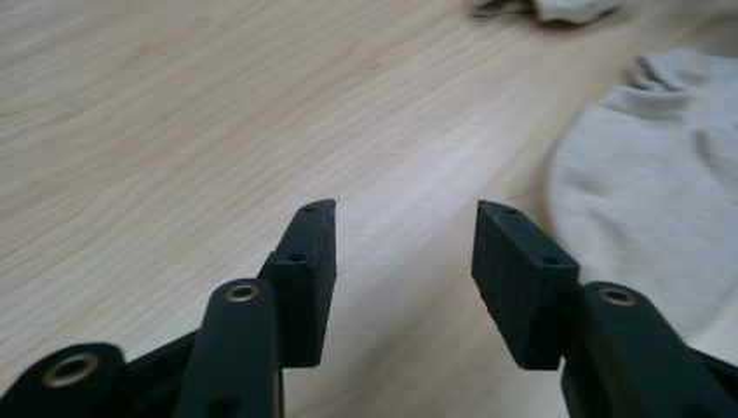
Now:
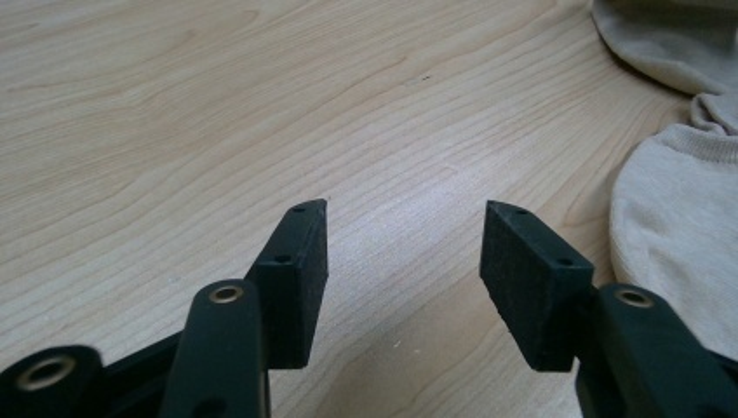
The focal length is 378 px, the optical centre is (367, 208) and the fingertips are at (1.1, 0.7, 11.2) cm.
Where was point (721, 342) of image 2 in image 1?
[654, 295]
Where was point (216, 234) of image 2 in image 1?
[177, 241]
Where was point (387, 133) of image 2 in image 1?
[337, 125]
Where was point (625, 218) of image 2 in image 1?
[563, 185]
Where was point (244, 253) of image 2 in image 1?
[203, 257]
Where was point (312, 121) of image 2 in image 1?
[264, 121]
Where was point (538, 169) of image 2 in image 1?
[486, 145]
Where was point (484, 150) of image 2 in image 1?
[433, 132]
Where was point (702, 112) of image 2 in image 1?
[643, 71]
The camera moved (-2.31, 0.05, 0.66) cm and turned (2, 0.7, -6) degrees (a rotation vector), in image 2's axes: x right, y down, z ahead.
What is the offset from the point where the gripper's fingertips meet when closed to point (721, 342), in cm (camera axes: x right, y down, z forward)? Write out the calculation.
In image 1: (654, 295)
Lens distortion: small
Corrected for the turn = (654, 295) rotated by (-2, -0.7, 6) degrees = (638, 338)
Disparity in x = 638 - 721 = -83 px
Pixels from centre = 638 - 367 = 271 px
Depth = (focal length · move right - pixels from centre · move ahead) / disparity = (378 · (-2.31) - 271 · 0.66) / (-83) = (-873.18 - 178.86) / (-83) = -1052.04 / (-83) = 12.7 cm
Right of the camera = (x - centre x) · depth / focal length = (721 - 367) · 12.7 / 378 = 11.9 cm
Down from the camera = (y - centre y) · depth / focal length = (342 - 208) · 12.7 / 378 = 4.5 cm
Offset = (right, down, depth) - fingertips = (11.9, 4.5, 12.7) - (1.1, 0.7, 11.2) = (10.8, 3.8, 1.5) cm
Between the fingers? no
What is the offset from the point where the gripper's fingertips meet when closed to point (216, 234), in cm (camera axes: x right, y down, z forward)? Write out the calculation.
In image 1: (177, 241)
Lens distortion: small
Corrected for the turn = (177, 241) rotated by (-2, -0.7, 6) degrees = (168, 234)
Disparity in x = 168 - 216 = -48 px
Pixels from centre = 168 - 367 = -199 px
Depth = (focal length · move right - pixels from centre · move ahead) / disparity = (378 · (-2.31) - (-199) · 0.66) / (-48) = (-873.18 - (-131.34)) / (-48) = -741.84 / (-48) = 15.5 cm
Right of the camera = (x - centre x) · depth / focal length = (216 - 367) · 15.5 / 378 = -6.2 cm
Down from the camera = (y - centre y) · depth / focal length = (234 - 208) · 15.5 / 378 = 1.1 cm
Offset = (right, down, depth) - fingertips = (-6.2, 1.1, 15.5) - (1.1, 0.7, 11.2) = (-7.3, 0.4, 4.3) cm
Between the fingers? no
